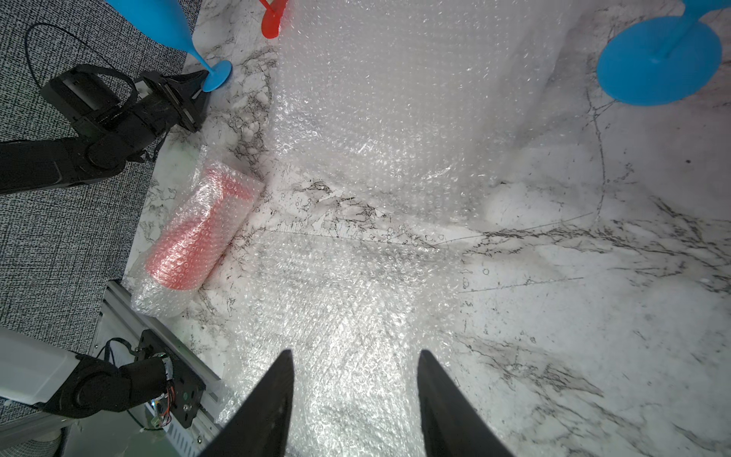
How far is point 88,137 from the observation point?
364 mm

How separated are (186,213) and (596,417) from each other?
50.3 cm

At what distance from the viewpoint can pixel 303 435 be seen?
32.2cm

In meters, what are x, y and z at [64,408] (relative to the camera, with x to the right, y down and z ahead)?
(-0.373, 0.222, 0.326)

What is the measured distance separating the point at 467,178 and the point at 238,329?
387 millimetres

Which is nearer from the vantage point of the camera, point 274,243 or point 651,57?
point 651,57

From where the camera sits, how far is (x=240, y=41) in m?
0.518

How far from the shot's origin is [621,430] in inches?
7.92

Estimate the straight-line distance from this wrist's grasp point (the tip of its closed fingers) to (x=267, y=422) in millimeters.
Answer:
36

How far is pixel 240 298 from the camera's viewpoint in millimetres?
410

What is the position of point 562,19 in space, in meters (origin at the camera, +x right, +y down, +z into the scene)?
(0.212, -0.193, 0.261)

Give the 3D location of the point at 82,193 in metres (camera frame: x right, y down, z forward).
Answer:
(-0.591, -0.057, 0.551)

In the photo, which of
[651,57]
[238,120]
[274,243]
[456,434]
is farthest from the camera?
[238,120]

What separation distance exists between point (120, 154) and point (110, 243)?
0.356m

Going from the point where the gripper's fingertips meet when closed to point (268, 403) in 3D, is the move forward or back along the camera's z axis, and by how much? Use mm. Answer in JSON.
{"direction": "back", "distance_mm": 26}

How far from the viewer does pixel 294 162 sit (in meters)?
0.399

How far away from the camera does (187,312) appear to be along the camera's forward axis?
466 millimetres

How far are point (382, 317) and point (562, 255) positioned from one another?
18.8 centimetres

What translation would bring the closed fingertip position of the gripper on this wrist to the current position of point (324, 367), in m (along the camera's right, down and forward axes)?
(-0.042, 0.121, 0.229)

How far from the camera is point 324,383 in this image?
32.1 centimetres

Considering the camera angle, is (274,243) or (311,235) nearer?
(311,235)

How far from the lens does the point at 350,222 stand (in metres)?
0.339

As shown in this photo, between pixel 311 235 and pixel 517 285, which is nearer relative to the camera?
pixel 517 285

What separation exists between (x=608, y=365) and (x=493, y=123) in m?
0.228

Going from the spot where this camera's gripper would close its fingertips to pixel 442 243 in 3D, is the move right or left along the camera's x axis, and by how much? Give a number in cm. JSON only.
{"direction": "right", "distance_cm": 9.5}

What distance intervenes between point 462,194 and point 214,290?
420mm

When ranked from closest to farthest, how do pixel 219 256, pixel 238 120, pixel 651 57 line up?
1. pixel 651 57
2. pixel 219 256
3. pixel 238 120
